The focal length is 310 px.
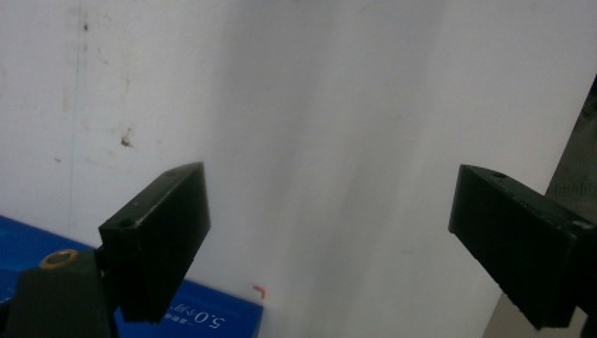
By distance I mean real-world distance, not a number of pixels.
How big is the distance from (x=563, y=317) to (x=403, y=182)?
0.119 meters

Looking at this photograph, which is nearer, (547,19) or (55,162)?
(547,19)

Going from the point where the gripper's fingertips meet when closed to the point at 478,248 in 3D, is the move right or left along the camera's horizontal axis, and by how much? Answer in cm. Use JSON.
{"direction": "right", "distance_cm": 4.3}

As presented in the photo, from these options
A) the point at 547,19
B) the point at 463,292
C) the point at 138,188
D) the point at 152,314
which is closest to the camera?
the point at 152,314

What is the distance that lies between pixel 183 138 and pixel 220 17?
0.078m

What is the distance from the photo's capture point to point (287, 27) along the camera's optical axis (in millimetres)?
175

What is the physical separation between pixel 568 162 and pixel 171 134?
1.049 ft

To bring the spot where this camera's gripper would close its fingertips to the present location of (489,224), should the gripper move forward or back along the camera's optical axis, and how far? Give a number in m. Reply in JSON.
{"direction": "back", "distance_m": 0.030}

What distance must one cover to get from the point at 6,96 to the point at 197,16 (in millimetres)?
154

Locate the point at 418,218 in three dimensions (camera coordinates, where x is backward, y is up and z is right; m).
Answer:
(-0.185, -0.030, 0.073)

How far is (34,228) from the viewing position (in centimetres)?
22.8

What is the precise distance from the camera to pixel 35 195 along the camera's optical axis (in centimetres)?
22.5

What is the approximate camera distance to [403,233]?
18.8 cm

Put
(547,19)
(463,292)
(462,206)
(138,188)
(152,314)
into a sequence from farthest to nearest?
(138,188)
(463,292)
(547,19)
(462,206)
(152,314)

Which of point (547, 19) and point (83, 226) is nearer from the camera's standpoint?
point (547, 19)

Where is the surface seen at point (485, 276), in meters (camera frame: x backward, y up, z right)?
(-0.186, -0.066, 0.114)

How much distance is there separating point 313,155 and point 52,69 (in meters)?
0.184

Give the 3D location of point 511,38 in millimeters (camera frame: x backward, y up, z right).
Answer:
(-159, 69, 112)

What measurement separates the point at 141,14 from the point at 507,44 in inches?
8.32

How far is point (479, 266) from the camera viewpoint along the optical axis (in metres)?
0.185

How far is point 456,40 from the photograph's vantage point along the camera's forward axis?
163 millimetres

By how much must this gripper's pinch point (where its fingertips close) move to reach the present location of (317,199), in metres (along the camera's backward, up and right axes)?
(-0.078, -0.011, 0.002)

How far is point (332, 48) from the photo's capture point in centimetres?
17.4

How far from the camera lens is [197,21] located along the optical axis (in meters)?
0.183

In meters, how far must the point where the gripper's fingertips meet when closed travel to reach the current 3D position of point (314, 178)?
0.076

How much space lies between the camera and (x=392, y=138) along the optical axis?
0.178 metres

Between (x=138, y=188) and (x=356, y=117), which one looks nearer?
(x=356, y=117)
